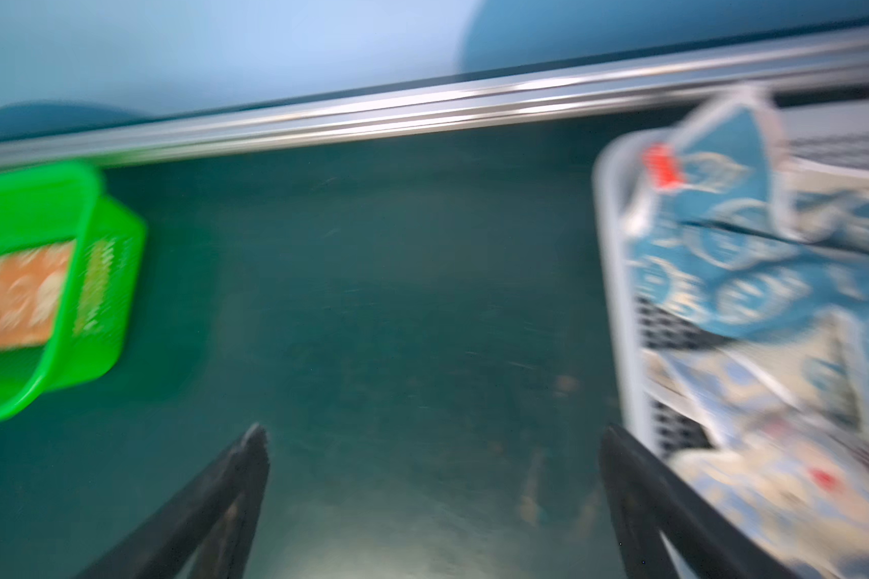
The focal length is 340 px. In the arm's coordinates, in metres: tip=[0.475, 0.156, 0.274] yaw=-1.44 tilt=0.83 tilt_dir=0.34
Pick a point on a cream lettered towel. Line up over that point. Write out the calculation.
Cream lettered towel: at (780, 476)
Where the gripper would land: (480, 398)
Error right in the image ≈ 0.204 m
Error up in the image ≈ -0.043 m
Image right, in the arm's axes = (cos(yaw), sin(yaw)) = (cos(-1.44), sin(-1.44)) = (0.130, -0.991)
Image up, in the arm's axes = (-sin(yaw), cos(yaw)) = (0.991, 0.130)
Move = error right × image right + error up × image up = 0.204 × (0.130, -0.991) + (-0.043) × (0.991, 0.130) = (-0.016, -0.208) m
New position = tip + move = (0.475, 0.156) + (-0.016, -0.208) = (0.459, -0.052) m
Length of the move = √((-0.016)² + (-0.208)²) = 0.209 m
Lined up to begin with (within 0.02 m)? 0.209 ≥ 0.02, so no
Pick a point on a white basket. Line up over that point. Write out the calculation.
White basket: at (616, 264)
Where the gripper would land: (480, 398)
Error right in the image ≈ 0.109 m
Error up in the image ≈ 0.090 m
Image right, in the arm's axes = (cos(yaw), sin(yaw)) = (cos(-1.44), sin(-1.44)) = (0.130, -0.991)
Image up, in the arm's axes = (-sin(yaw), cos(yaw)) = (0.991, 0.130)
Move = error right × image right + error up × image up = 0.109 × (0.130, -0.991) + 0.090 × (0.991, 0.130) = (0.103, -0.096) m
New position = tip + move = (0.475, 0.156) + (0.103, -0.096) = (0.578, 0.060) m
Length of the move = √(0.103² + (-0.096)²) = 0.141 m
Lined up to begin with (within 0.02 m)? 0.141 ≥ 0.02, so no
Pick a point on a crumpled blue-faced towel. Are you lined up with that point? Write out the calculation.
Crumpled blue-faced towel: at (743, 264)
Where the gripper would land: (480, 398)
Error right in the image ≈ 0.222 m
Error up in the image ≈ 0.099 m
Image right, in the arm's axes = (cos(yaw), sin(yaw)) = (cos(-1.44), sin(-1.44)) = (0.130, -0.991)
Image up, in the arm's axes = (-sin(yaw), cos(yaw)) = (0.991, 0.130)
Move = error right × image right + error up × image up = 0.222 × (0.130, -0.991) + 0.099 × (0.991, 0.130) = (0.127, -0.207) m
New position = tip + move = (0.475, 0.156) + (0.127, -0.207) = (0.602, -0.051) m
Length of the move = √(0.127² + (-0.207)²) = 0.243 m
Lined up (within 0.02 m)? 0.243 ≥ 0.02, so no
